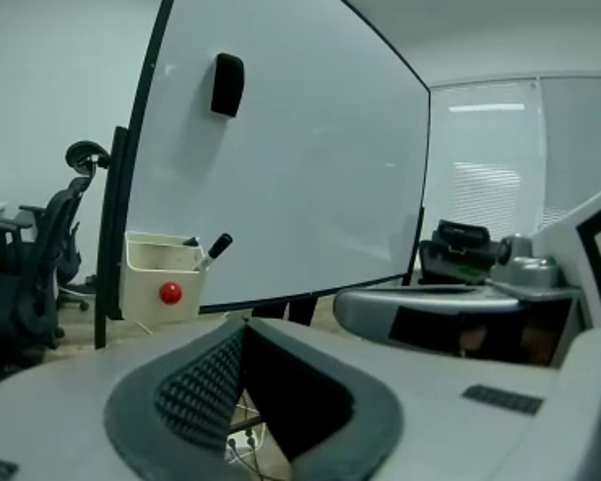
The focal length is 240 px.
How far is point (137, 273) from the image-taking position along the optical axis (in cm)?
27.7

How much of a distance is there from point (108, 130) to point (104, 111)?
0.157 metres

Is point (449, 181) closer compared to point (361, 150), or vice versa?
point (361, 150)

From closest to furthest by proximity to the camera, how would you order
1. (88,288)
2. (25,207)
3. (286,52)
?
(286,52) → (25,207) → (88,288)

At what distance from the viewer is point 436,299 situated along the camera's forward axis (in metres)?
0.124

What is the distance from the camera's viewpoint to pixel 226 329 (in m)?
0.099

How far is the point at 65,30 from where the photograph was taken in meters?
0.843

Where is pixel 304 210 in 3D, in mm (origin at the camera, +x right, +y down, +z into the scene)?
(11, -72, 596)

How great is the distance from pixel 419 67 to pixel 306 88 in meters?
2.605

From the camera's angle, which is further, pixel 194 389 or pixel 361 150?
pixel 361 150

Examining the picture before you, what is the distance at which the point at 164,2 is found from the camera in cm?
25.7

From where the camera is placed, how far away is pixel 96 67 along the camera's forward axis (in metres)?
1.122

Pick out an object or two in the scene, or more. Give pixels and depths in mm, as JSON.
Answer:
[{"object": "cream holder box", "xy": [159, 272], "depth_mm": 294}, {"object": "black whiteboard marker", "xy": [215, 247], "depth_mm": 346}]

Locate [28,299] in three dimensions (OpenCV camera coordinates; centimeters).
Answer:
(-101.7, 29.1, 59.4)

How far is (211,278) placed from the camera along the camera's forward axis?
1.530ft

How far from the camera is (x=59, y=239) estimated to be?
2.552 ft

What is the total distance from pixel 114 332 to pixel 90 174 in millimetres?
1151

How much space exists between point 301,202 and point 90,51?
204.4 cm
